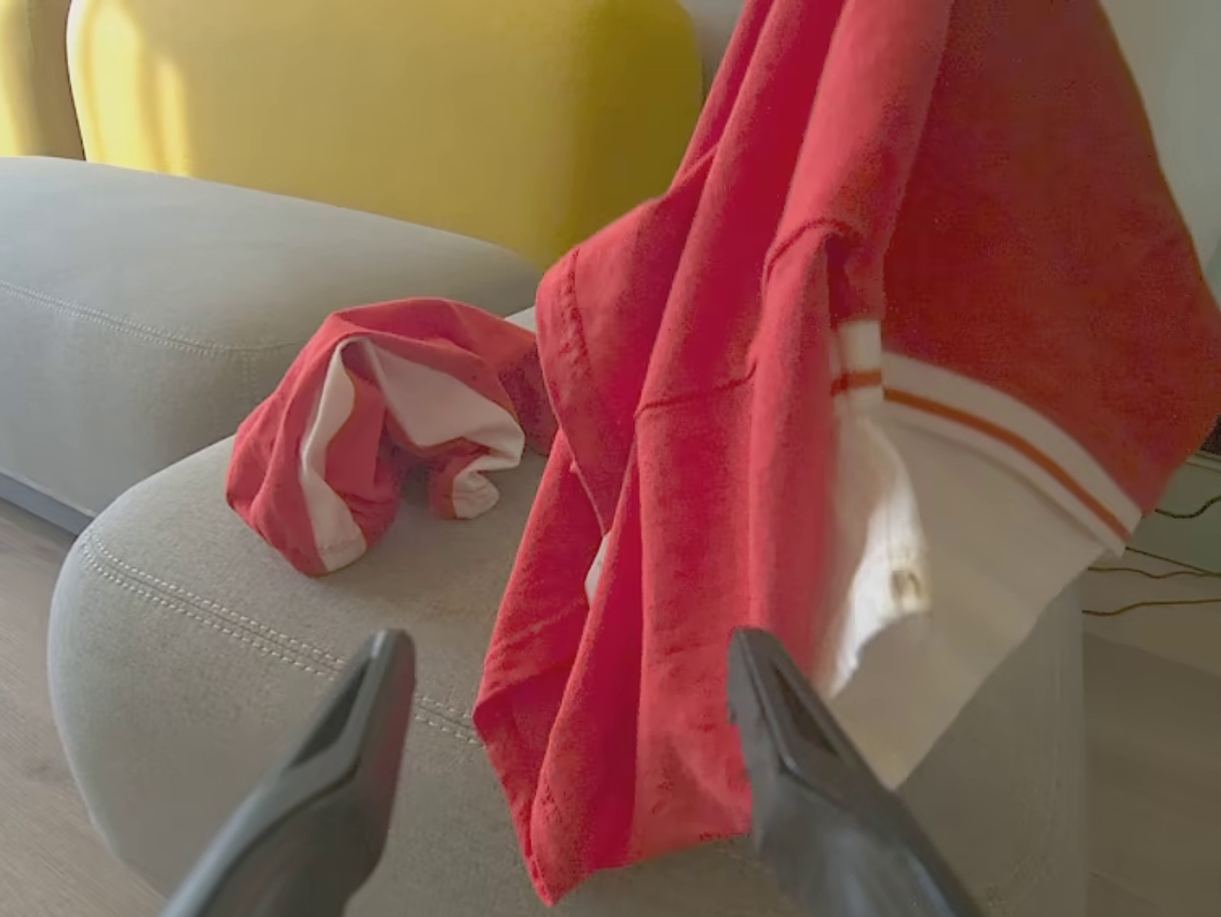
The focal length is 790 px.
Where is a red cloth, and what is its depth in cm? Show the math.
Pixel: (412, 391)
Opposite edges: (283, 557), (493, 316)
Size in the image = √((493 - 283)² + (557 - 316)²) = 320 px
Real size ≈ 16.6 cm
Depth = focal length × real size / size in the image = 790 × 16.6 / 320 = 41.0 cm
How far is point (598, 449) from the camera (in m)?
0.245
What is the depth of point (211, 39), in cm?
124.3
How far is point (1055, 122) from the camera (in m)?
0.185
